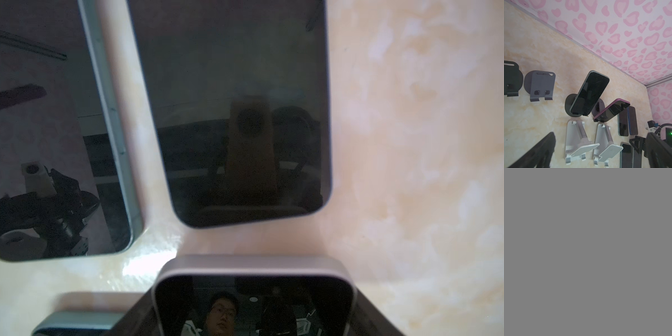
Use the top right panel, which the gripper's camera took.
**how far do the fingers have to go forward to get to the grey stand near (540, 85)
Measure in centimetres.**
18.2 cm

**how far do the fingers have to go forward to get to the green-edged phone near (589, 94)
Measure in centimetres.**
17.7 cm

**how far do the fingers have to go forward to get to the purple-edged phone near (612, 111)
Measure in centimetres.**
21.1 cm

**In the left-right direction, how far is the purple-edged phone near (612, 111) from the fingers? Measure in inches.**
Right 2.0 in

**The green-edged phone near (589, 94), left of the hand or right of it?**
Left

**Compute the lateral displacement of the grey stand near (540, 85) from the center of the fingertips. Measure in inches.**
Left 6.7 in

